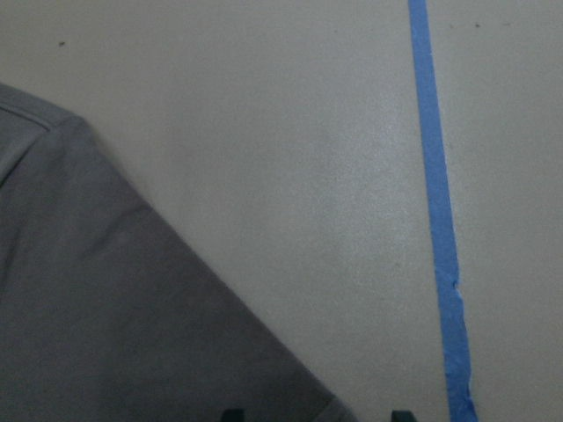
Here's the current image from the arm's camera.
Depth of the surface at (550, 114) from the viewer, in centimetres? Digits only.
20.2
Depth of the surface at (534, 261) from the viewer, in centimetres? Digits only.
17.3
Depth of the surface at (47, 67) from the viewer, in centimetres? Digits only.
24.6
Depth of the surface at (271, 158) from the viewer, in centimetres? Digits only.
20.6
